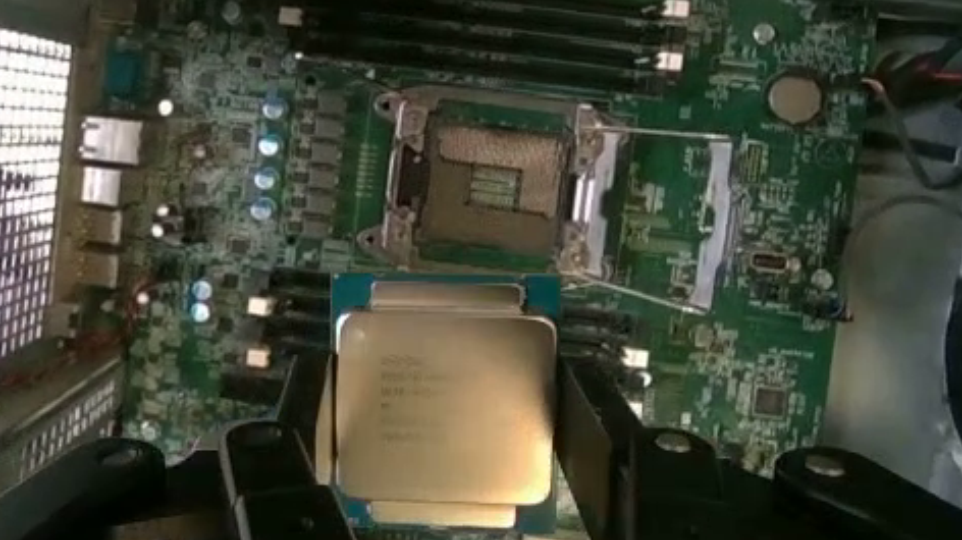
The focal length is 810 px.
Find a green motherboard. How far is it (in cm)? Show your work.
Pixel: (728, 113)
Endpoints: (124, 194), (848, 214)
Size in the image = √((848 - 124)² + (214 - 194)²) = 724 px
Physical size ≈ 29.4 cm
Depth = focal length · physical size / size in the image = 810 · 29.4 / 724 = 32.9 cm
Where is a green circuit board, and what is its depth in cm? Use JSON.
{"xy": [736, 367], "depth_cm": 32.6}
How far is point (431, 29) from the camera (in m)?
0.330
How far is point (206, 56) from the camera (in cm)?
33.9
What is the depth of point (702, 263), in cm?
27.2
